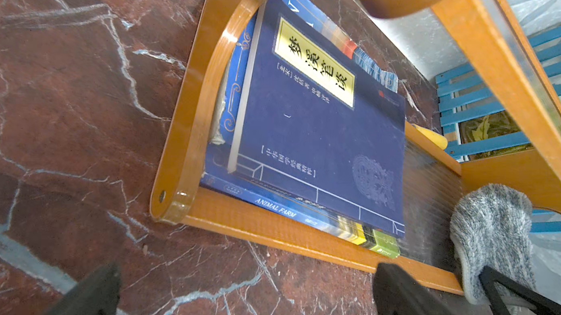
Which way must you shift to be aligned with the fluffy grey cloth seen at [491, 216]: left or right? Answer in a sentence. That's right.
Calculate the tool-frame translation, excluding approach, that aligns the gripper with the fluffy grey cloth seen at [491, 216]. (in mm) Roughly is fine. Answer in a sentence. Move 310 mm to the right and 162 mm down.
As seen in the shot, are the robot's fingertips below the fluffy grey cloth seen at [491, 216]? Yes.
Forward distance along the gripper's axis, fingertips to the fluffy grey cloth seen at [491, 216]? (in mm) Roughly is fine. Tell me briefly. Something like 194 mm.
